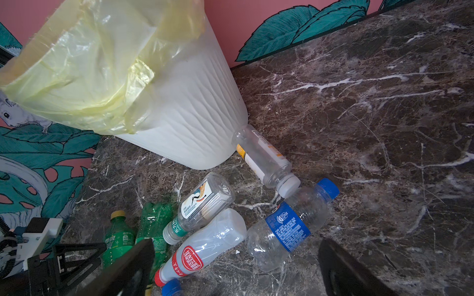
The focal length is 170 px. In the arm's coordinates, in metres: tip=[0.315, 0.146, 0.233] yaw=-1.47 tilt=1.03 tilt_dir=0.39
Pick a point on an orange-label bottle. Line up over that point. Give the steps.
Orange-label bottle: pixel (264, 156)
Going straight down, the gripper lands at: (285, 249)
Offset right in the picture: about -0.015 m
Offset up in the picture: about 0.134 m
Picture right, in the arm's axes = (cos(yaw), sin(yaw)) = (cos(-1.47), sin(-1.47)) = (0.101, -0.995)
Picture up, in the arm's axes = (-sin(yaw), cos(yaw)) = (0.995, 0.101)
Move = offset right * picture right + offset up * picture up = -0.015 * (0.101, -0.995) + 0.134 * (0.995, 0.101) = (0.132, 0.028) m
Goal = tip + move = (0.315, 0.146) + (0.132, 0.028) = (0.447, 0.174) m
Distance to move = sqrt(0.132^2 + 0.028^2) = 0.135 m
Lined up before the move (within 0.02 m)? 0.135 >= 0.02, so no
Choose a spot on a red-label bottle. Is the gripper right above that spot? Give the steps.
Red-label bottle: pixel (205, 246)
Going straight down, the gripper lands at: (285, 249)
Offset right in the picture: about -0.127 m
Offset up in the picture: about 0.006 m
Picture right, in the arm's axes = (cos(yaw), sin(yaw)) = (cos(-1.47), sin(-1.47)) = (0.101, -0.995)
Picture up, in the arm's axes = (-sin(yaw), cos(yaw)) = (0.995, 0.101)
Move = offset right * picture right + offset up * picture up = -0.127 * (0.101, -0.995) + 0.006 * (0.995, 0.101) = (-0.007, 0.127) m
Goal = tip + move = (0.315, 0.146) + (-0.007, 0.127) = (0.308, 0.273) m
Distance to move = sqrt((-0.007)^2 + 0.127^2) = 0.127 m
Lined up (within 0.02 m)? 0.127 >= 0.02, so no
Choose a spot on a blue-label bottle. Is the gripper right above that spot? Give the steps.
Blue-label bottle: pixel (289, 225)
Going straight down, the gripper lands at: (285, 249)
Offset right in the picture: about 0.011 m
Offset up in the picture: about 0.028 m
Picture right, in the arm's axes = (cos(yaw), sin(yaw)) = (cos(-1.47), sin(-1.47)) = (0.101, -0.995)
Picture up, in the arm's axes = (-sin(yaw), cos(yaw)) = (0.995, 0.101)
Move = offset right * picture right + offset up * picture up = 0.011 * (0.101, -0.995) + 0.028 * (0.995, 0.101) = (0.029, -0.008) m
Goal = tip + move = (0.315, 0.146) + (0.029, -0.008) = (0.344, 0.138) m
Distance to move = sqrt(0.029^2 + (-0.008)^2) = 0.030 m
Lined up (within 0.02 m)? 0.030 >= 0.02, so no
